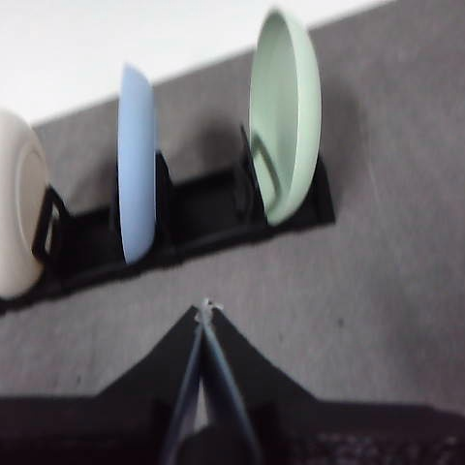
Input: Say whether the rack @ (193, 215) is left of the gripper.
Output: yep
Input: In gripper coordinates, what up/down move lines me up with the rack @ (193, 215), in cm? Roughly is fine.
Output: down by 10
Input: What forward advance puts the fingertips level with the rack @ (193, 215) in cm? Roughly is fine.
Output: 37
